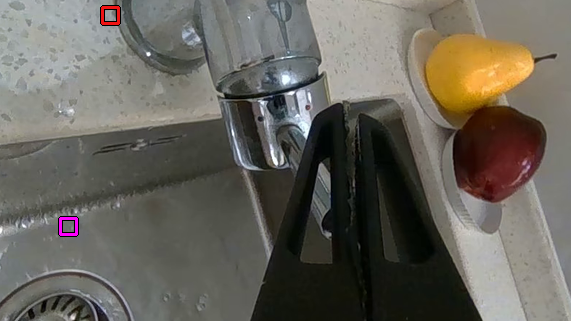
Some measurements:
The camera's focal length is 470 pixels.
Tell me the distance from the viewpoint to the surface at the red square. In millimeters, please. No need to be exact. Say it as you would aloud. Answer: two hundred fifteen millimetres
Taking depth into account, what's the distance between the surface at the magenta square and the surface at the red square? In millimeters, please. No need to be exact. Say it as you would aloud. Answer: two hundred forty-six millimetres
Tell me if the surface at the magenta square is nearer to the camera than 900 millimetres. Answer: yes
